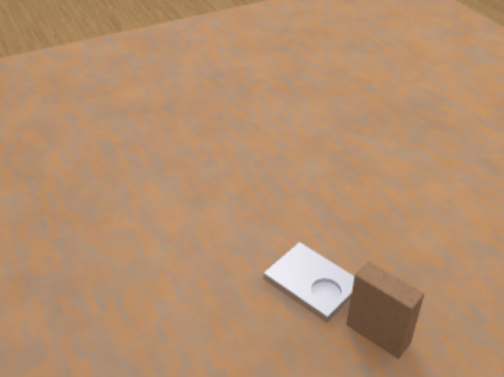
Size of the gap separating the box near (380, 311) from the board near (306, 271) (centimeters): 1.5 cm
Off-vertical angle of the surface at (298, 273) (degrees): 90 deg
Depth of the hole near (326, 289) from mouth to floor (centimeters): 0.5 cm
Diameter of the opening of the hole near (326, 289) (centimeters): 3.1 cm
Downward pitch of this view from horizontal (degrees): 41 deg
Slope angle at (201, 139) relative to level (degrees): 0 deg
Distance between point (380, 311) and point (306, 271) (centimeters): 10.7 cm
